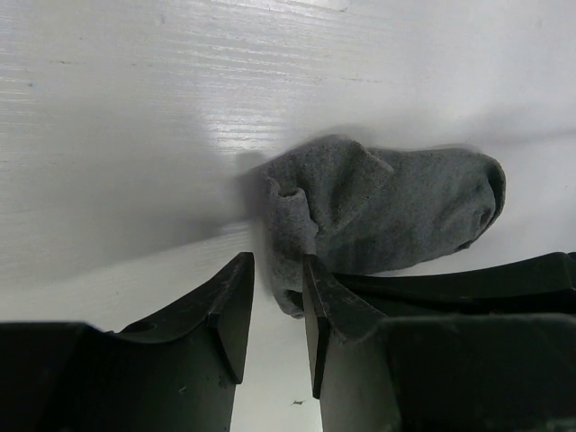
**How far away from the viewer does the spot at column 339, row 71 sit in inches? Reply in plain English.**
Roughly 5.7 in.

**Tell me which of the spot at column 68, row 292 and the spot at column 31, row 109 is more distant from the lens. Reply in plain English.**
It would be the spot at column 68, row 292.

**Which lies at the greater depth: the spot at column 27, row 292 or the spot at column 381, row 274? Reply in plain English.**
The spot at column 381, row 274 is more distant.

